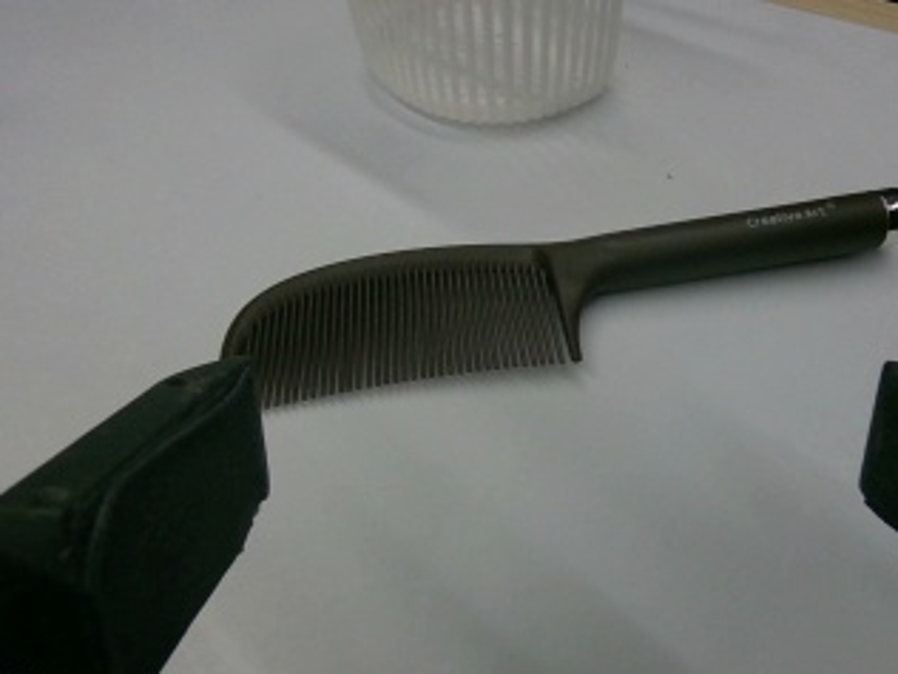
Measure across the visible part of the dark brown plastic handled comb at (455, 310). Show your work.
Real span: about 20.7 cm
Edge pixels: (224, 346), (879, 246)
Span in pixels = sqrt((879 - 224)^2 + (346 - 246)^2) = 663 px
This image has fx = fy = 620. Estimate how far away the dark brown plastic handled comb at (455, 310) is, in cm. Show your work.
Distance from the camera = focal length * real span / span in pixels = 620 * 20.7 / 663 = 19.4 cm
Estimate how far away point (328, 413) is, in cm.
17.5
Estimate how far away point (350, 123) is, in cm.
27.2
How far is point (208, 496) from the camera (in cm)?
7.0
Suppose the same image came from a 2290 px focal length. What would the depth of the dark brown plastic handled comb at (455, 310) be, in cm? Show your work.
Distance from the camera = focal length * real span / span in pixels = 2290 * 20.7 / 663 = 71.5 cm
